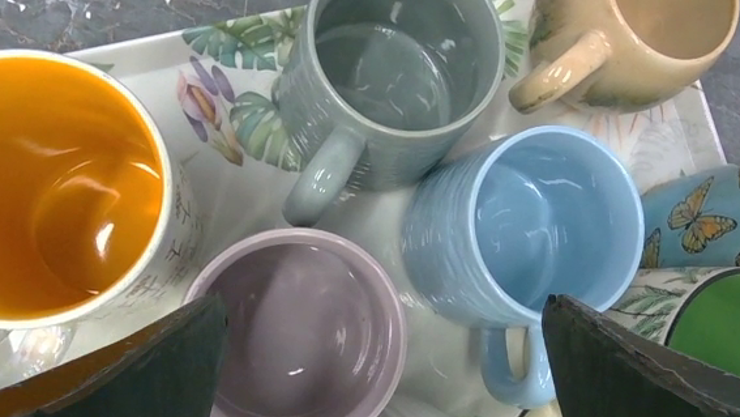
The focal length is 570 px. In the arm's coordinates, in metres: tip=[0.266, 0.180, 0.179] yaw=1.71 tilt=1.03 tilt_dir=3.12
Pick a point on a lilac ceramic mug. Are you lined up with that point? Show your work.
Lilac ceramic mug: pixel (316, 348)
Spot straight below the gripper: (309, 309)
Offset right in the picture ≈ 0.005 m
Offset up in the picture ≈ -0.021 m
Picture right, in the arm's axes = (cos(yaw), sin(yaw)) = (cos(1.71), sin(1.71)) = (-0.139, 0.990)
Picture up, in the arm's axes = (-sin(yaw), cos(yaw)) = (-0.990, -0.139)
Move = offset right · picture right + offset up · picture up = 0.005 · (-0.139, 0.990) + (-0.021) · (-0.990, -0.139) = (0.020, 0.008) m
Target = tip + move = (0.266, 0.180) + (0.020, 0.008) = (0.286, 0.188) m
Length of the move = √(0.020² + 0.008²) = 0.022 m
Lined up (within 0.02 m)? 0.022 ≥ 0.02, so no
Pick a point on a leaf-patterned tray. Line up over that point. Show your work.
Leaf-patterned tray: pixel (197, 71)
Spot straight below the gripper: (309, 309)
Offset right in the picture ≈ -0.063 m
Offset up in the picture ≈ 0.129 m
Picture right, in the arm's axes = (cos(yaw), sin(yaw)) = (cos(1.71), sin(1.71)) = (-0.139, 0.990)
Picture up, in the arm's axes = (-sin(yaw), cos(yaw)) = (-0.990, -0.139)
Move = offset right · picture right + offset up · picture up = -0.063 · (-0.139, 0.990) + 0.129 · (-0.990, -0.139) = (-0.119, -0.080) m
Target = tip + move = (0.266, 0.180) + (-0.119, -0.080) = (0.147, 0.100) m
Length of the move = √((-0.119)² + (-0.080)²) = 0.143 m
Lined up already (within 0.02 m)? 0.143 ≥ 0.02, so no
